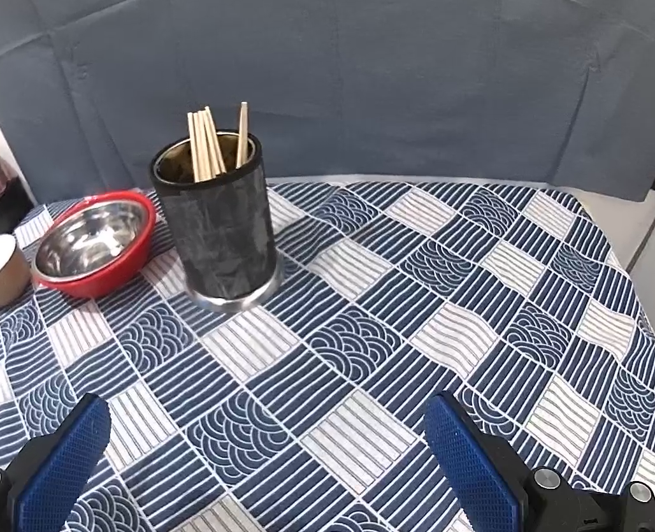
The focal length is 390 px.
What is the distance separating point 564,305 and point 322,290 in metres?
0.30

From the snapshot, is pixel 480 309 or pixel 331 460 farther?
pixel 480 309

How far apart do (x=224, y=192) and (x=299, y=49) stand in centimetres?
24.6

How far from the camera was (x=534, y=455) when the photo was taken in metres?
0.29

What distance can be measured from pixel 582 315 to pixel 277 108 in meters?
0.47

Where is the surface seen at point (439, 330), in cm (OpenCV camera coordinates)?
(11.9, 6.6, 39.4)

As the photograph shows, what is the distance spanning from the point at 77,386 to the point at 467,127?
59.3 centimetres

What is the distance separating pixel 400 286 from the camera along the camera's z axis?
0.44 m

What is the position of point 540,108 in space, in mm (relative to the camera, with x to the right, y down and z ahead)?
(318, -228, 478)

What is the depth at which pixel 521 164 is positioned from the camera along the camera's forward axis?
21.57 inches

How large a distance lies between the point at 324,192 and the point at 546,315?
0.34m

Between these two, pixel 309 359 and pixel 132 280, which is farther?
pixel 132 280

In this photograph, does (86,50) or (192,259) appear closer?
(192,259)

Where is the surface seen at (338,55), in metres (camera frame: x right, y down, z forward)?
(0.022, -0.264, 0.445)

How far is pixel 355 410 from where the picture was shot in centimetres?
33.2

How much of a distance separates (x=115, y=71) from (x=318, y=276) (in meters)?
0.40

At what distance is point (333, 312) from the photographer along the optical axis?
0.41m

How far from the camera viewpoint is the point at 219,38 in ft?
1.38

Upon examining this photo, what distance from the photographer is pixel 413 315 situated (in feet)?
1.33

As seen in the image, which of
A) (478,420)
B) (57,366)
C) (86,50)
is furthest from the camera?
(86,50)

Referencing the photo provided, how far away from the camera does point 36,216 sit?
0.57 metres

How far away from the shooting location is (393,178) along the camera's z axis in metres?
0.58

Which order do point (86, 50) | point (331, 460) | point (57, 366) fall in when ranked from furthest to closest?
point (86, 50) → point (57, 366) → point (331, 460)
